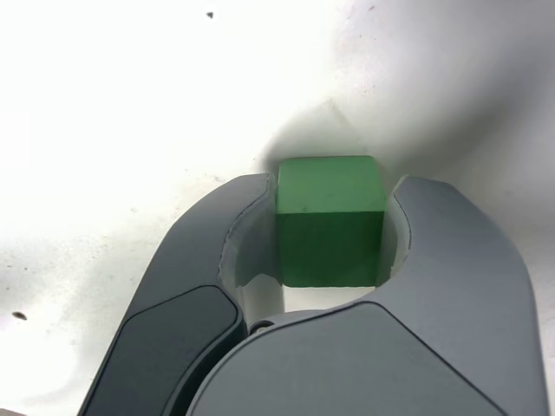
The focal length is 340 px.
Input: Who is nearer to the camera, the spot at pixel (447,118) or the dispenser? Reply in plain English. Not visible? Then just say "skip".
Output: skip
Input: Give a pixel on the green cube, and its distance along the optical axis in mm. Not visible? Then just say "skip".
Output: (330,209), 112 millimeters
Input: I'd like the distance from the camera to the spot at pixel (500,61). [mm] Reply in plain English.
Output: Looks like 121 millimeters.
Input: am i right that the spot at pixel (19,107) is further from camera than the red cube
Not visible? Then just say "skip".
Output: skip
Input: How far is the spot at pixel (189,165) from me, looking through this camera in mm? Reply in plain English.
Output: I'd estimate 161 millimeters.
